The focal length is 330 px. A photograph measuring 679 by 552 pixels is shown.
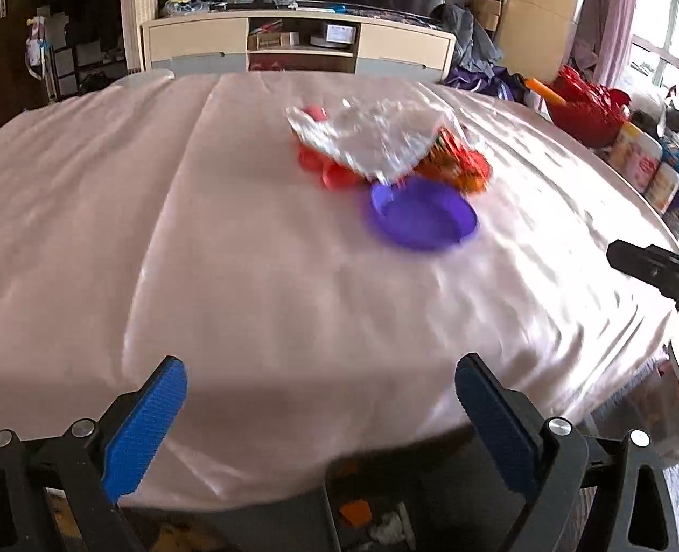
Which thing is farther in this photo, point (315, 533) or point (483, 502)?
point (315, 533)

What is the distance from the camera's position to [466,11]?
1.31 m

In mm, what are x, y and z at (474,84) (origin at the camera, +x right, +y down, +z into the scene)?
(696, -959, 1382)

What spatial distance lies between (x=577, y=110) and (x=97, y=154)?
736 millimetres

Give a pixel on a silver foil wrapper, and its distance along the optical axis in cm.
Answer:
(366, 139), 22.8 cm

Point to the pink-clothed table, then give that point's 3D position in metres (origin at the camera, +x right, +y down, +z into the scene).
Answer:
(160, 240), at (-0.106, -0.020, 0.176)

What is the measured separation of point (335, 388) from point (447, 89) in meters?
0.58

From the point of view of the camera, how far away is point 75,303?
137 millimetres

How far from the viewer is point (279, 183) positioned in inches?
9.09

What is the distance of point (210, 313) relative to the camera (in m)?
0.15

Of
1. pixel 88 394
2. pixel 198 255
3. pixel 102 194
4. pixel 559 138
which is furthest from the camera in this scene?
pixel 559 138

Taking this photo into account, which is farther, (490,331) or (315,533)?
(315,533)

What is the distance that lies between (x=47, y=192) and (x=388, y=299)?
11.42 inches

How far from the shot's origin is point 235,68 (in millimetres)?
1232

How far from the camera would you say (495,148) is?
1.139ft

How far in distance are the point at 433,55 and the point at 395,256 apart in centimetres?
158.3

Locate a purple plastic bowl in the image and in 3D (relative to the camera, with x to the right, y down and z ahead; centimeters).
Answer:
[422, 215], at (5.9, -4.2, 22.5)

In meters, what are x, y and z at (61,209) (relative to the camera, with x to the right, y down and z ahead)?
(-0.213, -0.049, 0.184)

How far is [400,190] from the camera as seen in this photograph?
235 mm

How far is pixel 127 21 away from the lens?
87.1 cm
